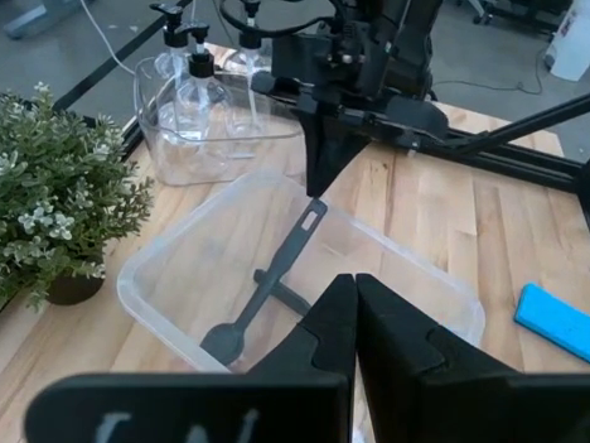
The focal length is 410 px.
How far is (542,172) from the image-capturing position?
68.8cm

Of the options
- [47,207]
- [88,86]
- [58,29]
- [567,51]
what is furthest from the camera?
[567,51]

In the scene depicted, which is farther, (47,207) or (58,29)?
(58,29)

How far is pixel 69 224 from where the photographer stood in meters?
0.309

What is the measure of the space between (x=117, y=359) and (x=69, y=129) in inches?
8.87

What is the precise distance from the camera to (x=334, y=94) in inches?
13.14

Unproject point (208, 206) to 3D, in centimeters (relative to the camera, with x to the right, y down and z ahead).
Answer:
(-7.6, -1.3, 36.8)

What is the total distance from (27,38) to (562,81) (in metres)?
3.570

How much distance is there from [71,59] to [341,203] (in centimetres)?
228.5

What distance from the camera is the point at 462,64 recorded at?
2896 millimetres

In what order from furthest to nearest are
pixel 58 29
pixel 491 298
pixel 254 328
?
1. pixel 58 29
2. pixel 491 298
3. pixel 254 328

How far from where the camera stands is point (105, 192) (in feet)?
1.201

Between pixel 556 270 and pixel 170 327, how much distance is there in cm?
54.0

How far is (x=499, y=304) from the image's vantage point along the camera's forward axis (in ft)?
1.689

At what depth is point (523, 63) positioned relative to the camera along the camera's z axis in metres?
3.053

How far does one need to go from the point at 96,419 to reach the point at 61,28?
303.4cm

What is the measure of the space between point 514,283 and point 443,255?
10.4 cm

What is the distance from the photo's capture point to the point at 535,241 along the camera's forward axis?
59.8 centimetres

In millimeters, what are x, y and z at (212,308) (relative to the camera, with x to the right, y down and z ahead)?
(-92, 98, 466)

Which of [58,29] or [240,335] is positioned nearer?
[240,335]

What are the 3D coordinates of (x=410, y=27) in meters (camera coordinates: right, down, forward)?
(0.165, -0.277, 0.573)

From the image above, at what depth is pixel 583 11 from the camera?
2.684 m

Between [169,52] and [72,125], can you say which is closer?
[72,125]
